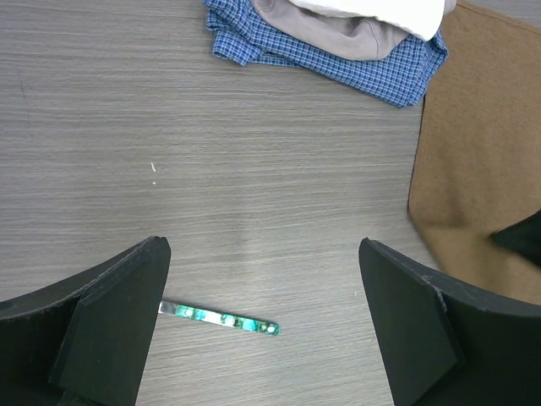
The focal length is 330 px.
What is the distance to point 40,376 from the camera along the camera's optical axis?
0.216 feet

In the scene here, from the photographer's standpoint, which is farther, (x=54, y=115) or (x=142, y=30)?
(x=142, y=30)

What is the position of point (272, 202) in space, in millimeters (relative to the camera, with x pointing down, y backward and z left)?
(-3, -387, -1)

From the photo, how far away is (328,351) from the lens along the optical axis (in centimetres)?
38.1

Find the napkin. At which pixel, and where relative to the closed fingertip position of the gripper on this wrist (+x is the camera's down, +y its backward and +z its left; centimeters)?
[482,144], offset (-10.3, -31.2, -29.9)

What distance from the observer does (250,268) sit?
14.68 inches

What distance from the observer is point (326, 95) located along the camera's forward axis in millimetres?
418

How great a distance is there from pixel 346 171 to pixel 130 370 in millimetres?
348

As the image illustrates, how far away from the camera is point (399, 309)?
106 millimetres

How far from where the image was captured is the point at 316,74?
1.373 feet

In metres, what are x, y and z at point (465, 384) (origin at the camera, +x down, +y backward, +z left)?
(0.040, -0.073, -0.043)

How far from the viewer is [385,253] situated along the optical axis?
12.1 cm

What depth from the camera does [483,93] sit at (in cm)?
47.2

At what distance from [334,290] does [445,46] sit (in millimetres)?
351

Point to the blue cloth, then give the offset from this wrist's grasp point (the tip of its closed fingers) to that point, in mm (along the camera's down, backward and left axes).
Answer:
[338,60], offset (-192, -248, -84)

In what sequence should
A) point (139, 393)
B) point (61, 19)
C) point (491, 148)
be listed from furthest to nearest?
1. point (491, 148)
2. point (61, 19)
3. point (139, 393)

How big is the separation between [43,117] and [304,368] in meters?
0.391

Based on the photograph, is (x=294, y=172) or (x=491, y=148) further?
(x=491, y=148)

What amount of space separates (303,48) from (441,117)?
0.216 metres
